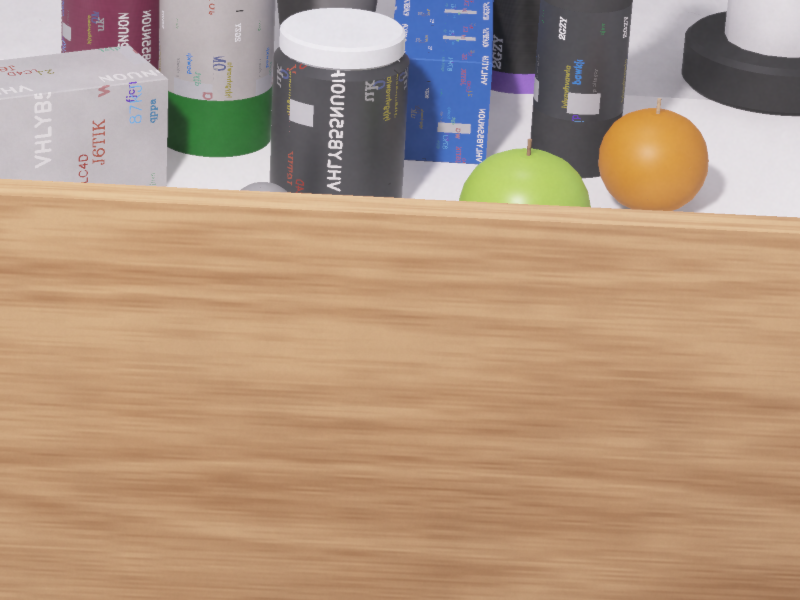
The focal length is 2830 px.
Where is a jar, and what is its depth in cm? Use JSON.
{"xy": [339, 104], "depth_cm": 173.5}
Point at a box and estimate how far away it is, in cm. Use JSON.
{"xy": [447, 78], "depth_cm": 185.6}
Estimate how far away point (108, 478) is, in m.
1.384
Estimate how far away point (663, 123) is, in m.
1.791
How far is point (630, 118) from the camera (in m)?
1.801
